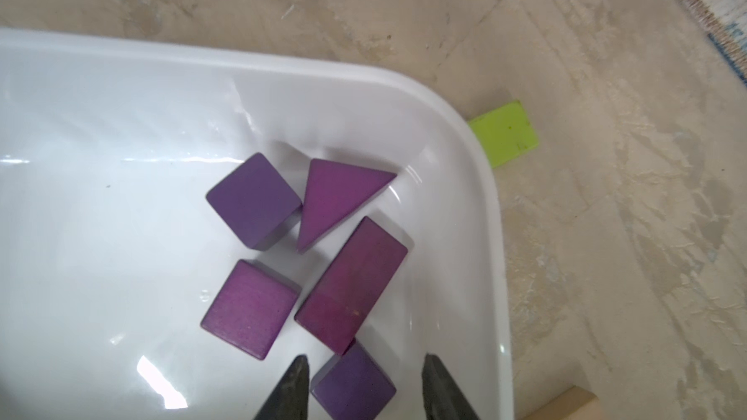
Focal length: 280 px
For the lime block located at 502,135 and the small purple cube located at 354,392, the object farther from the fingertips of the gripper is the lime block.
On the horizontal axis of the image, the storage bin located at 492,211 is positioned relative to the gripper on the right.
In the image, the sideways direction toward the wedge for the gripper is left.
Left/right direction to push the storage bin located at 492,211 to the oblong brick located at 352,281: left.
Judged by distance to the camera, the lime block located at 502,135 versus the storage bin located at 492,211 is farther.
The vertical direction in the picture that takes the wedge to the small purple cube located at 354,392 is down.
